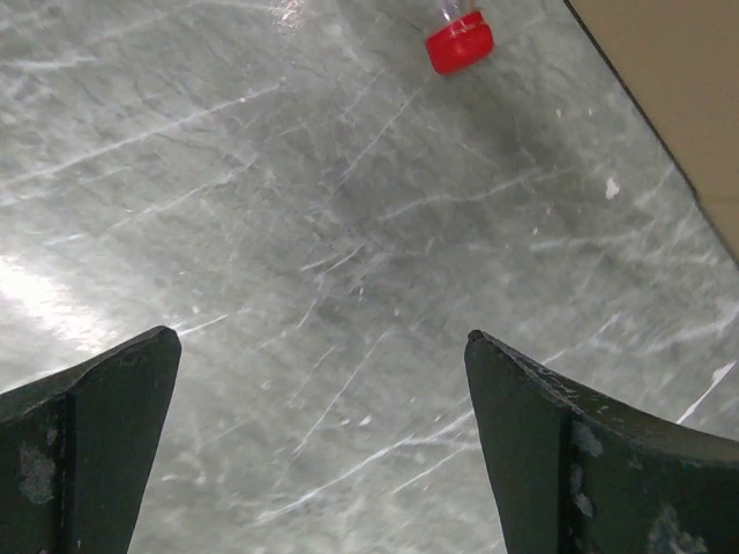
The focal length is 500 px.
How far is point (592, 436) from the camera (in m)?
0.075
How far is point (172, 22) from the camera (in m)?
0.255
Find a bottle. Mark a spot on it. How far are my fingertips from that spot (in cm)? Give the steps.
Where the fingertips would meet: at (320, 338), depth: about 14.9 cm
Bottle: at (458, 45), depth: about 24.3 cm
Forward = object depth - fingertip depth = 24.3 - 14.9 = 9.4 cm
Right of the fingertips: about 6.4 cm
Down from the fingertips: about -13.3 cm
Total distance = sqrt(forward^2 + right^2 + down^2) = sqrt(9.4^2 + 6.4^2 + (-13.3)^2) = 17.5 cm
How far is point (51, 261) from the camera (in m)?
0.261
